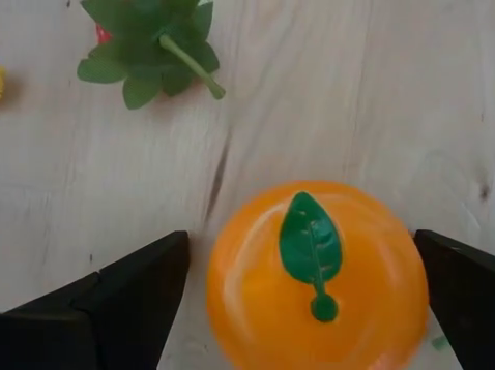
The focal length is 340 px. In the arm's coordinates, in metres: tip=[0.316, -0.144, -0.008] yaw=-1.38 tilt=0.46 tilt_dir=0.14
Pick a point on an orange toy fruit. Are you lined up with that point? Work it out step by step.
Orange toy fruit: pixel (316, 277)
Going straight down, the gripper lands at: (292, 245)
Error right in the picture ≈ 0.002 m
Error up in the picture ≈ -0.005 m
Picture right, in the arm's axes = (cos(yaw), sin(yaw)) = (cos(-1.38), sin(-1.38)) = (0.190, -0.982)
Picture up, in the arm's axes = (-sin(yaw), cos(yaw)) = (0.982, 0.190)
Move = error right * picture right + error up * picture up = 0.002 * (0.190, -0.982) + (-0.005) * (0.982, 0.190) = (-0.005, -0.003) m
Target = tip + move = (0.316, -0.144) + (-0.005, -0.003) = (0.311, -0.147) m
Distance to move = sqrt((-0.005)^2 + (-0.003)^2) = 0.006 m
Lined up (within 0.02 m)? 0.006 < 0.02, so yes
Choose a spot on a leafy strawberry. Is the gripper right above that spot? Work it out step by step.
Leafy strawberry: pixel (151, 44)
Going straight down, the gripper lands at: (292, 245)
Error right in the picture ≈ -0.039 m
Error up in the picture ≈ 0.053 m
Picture right, in the arm's axes = (cos(yaw), sin(yaw)) = (cos(-1.38), sin(-1.38)) = (0.190, -0.982)
Picture up, in the arm's axes = (-sin(yaw), cos(yaw)) = (0.982, 0.190)
Move = error right * picture right + error up * picture up = -0.039 * (0.190, -0.982) + 0.053 * (0.982, 0.190) = (0.045, 0.048) m
Target = tip + move = (0.316, -0.144) + (0.045, 0.048) = (0.361, -0.096) m
Distance to move = sqrt(0.045^2 + 0.048^2) = 0.066 m
Lined up (within 0.02 m)? 0.066 >= 0.02, so no
